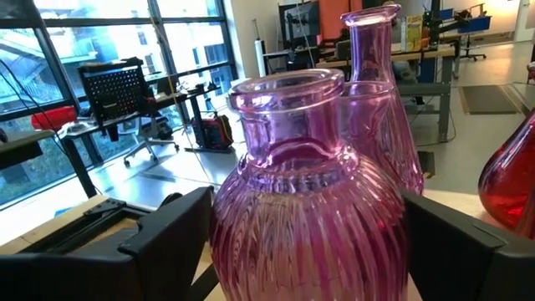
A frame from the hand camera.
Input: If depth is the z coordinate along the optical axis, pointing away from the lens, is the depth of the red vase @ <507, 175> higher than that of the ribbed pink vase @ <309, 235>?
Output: yes
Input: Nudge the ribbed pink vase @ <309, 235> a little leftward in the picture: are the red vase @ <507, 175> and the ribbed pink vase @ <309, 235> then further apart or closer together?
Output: further apart
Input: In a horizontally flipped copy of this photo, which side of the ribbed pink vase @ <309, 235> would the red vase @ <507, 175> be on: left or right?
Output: left
